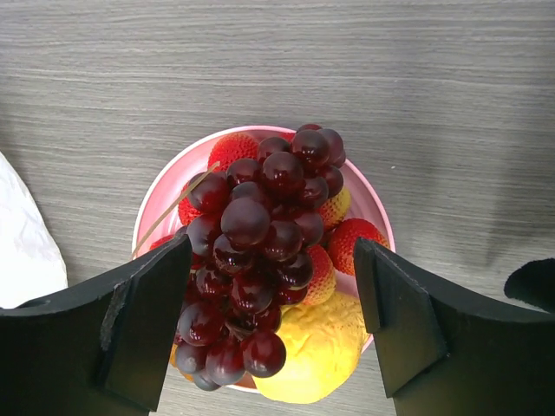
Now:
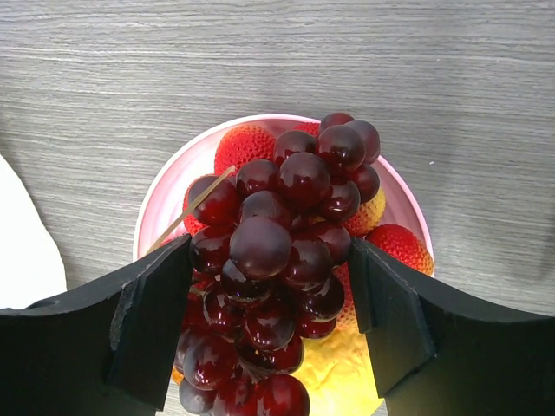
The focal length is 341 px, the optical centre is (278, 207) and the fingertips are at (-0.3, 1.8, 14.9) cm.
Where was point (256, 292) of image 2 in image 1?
[241, 261]
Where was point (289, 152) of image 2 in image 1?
[269, 154]
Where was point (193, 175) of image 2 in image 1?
[187, 178]
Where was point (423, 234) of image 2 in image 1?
[386, 228]
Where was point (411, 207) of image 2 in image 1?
[375, 205]
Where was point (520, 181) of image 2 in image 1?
[467, 182]
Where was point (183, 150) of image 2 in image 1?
[178, 157]
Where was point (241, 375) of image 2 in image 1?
[228, 335]
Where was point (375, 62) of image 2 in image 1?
[344, 83]
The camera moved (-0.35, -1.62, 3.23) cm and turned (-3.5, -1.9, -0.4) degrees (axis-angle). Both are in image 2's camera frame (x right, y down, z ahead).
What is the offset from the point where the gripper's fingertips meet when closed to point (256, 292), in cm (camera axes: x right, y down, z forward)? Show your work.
In image 1: (241, 261)
Lens distortion: small
With the camera's turn undone = (241, 261) rotated by (3.5, 1.9, 0.4) degrees = (252, 239)
Parallax in y = 239 - 292 = -53 px
Pixels from centre = 239 - 207 = 32 px
Depth = (focal length * move down - pixels from centre * move ahead) / parallax = (341 * (-1.62) - 32 * 3.23) / (-53) = (-552.42 - 103.36) / (-53) = -655.78 / (-53) = 12.4 cm
Right of the camera = (x - centre x) * depth / focal length = (256 - 278) * 12.4 / 341 = -0.8 cm
Down from the camera = (y - centre y) * depth / focal length = (292 - 207) * 12.4 / 341 = 3.1 cm
Offset = (right, down, depth) - fingertips = (-0.8, 3.1, 12.4) - (-0.3, 1.8, 14.9) = (-0.5, 1.3, -2.5) cm
Would closing now pinch that exact spot? maybe
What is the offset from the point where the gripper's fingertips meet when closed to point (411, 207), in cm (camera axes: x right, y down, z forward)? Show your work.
In image 1: (375, 205)
Lens distortion: small
With the camera's turn undone = (375, 205) rotated by (3.5, 1.9, 0.4) degrees = (388, 185)
Parallax in x = 388 - 411 = -23 px
Pixels from centre = 388 - 278 = 110 px
Depth = (focal length * move right - pixels from centre * move ahead) / parallax = (341 * (-0.35) - 110 * 3.23) / (-23) = (-119.35 - 355.3) / (-23) = -474.65 / (-23) = 20.6 cm
Right of the camera = (x - centre x) * depth / focal length = (411 - 278) * 20.6 / 341 = 8.0 cm
Down from the camera = (y - centre y) * depth / focal length = (207 - 207) * 20.6 / 341 = 0.0 cm
Offset = (right, down, depth) - fingertips = (8.0, 0.0, 20.6) - (-0.3, 1.8, 14.9) = (8.3, -1.8, 5.7) cm
Would closing now pinch that exact spot? no
